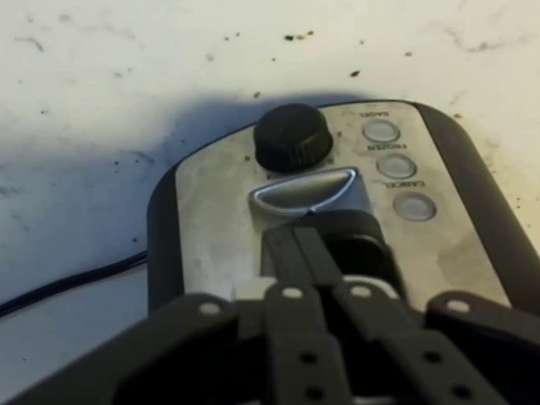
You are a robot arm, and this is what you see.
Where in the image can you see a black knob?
[294, 138]

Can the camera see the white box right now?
No.

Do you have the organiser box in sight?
No.

